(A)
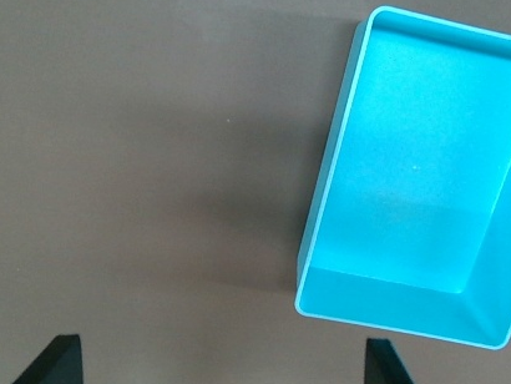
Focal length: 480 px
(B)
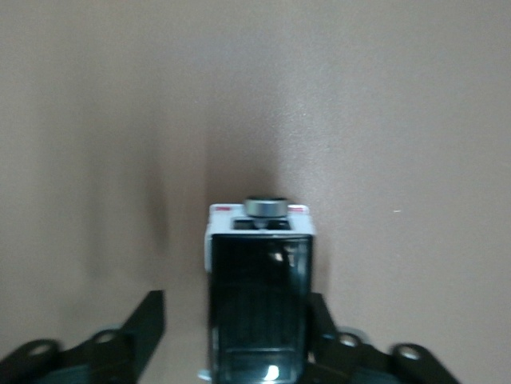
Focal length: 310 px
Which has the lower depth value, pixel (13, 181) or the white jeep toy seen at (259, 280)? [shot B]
the white jeep toy seen at (259, 280)
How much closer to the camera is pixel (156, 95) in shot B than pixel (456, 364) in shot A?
48.9 centimetres
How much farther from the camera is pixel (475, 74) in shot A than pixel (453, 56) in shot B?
36.5 centimetres
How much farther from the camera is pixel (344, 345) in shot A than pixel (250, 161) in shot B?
47.5 centimetres
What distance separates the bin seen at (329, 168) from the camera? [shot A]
48.0 centimetres
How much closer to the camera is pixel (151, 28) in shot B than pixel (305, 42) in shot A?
36.7 centimetres
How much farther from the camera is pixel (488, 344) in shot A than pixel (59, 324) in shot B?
35.8 centimetres
